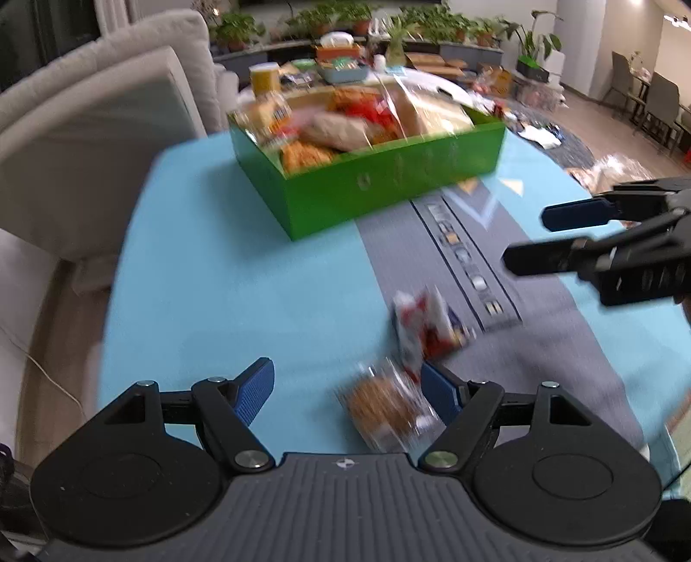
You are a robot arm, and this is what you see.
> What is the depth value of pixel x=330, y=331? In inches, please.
About 8.7 in from the camera.
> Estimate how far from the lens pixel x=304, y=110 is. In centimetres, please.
Looks like 39.0 cm.
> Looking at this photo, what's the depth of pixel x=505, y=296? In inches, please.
Approximately 9.3 in.
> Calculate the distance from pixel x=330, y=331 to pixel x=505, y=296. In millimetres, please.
It's about 140 mm.
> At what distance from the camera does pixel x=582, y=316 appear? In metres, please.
I'd say 0.220 m.
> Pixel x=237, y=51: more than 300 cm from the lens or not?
nope
